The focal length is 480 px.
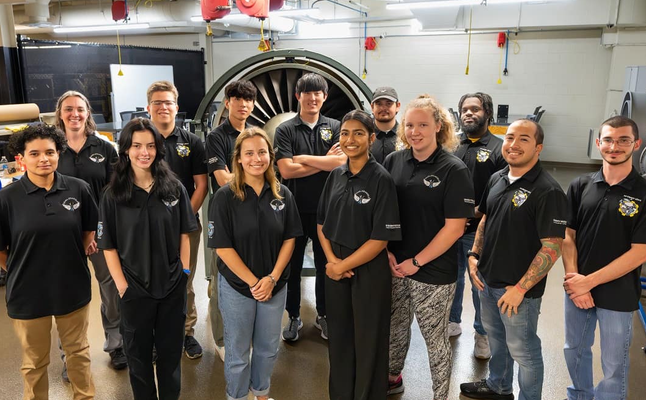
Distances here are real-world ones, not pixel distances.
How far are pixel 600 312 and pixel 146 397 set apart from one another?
2144mm

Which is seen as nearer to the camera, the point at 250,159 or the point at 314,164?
the point at 250,159

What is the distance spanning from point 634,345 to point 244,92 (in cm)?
313

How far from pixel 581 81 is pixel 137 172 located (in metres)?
9.56

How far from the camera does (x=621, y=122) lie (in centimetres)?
210

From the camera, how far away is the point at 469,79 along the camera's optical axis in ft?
33.4

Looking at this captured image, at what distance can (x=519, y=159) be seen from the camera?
2113 millimetres

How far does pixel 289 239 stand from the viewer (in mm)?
2323

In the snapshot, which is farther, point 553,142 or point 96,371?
point 553,142

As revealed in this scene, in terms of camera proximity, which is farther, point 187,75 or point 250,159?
point 187,75

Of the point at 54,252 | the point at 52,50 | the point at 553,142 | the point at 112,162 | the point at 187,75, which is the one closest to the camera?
the point at 54,252

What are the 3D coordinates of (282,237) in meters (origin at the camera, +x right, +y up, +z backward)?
(-0.19, -0.18, -2.30)

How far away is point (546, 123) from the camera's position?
9.84 meters

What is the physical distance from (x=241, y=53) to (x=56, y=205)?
1070 cm

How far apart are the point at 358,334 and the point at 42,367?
150 cm

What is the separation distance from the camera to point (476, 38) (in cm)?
992

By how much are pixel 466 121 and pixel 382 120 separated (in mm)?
486

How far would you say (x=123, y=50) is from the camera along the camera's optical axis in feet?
32.6

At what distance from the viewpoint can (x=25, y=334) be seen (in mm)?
2147

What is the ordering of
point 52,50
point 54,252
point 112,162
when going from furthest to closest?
point 52,50, point 112,162, point 54,252

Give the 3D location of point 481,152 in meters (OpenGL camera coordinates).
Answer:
(0.92, 0.28, -2.81)

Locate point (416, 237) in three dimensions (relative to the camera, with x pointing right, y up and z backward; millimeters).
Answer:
(430, -173, -2229)

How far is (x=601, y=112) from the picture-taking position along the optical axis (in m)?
9.44
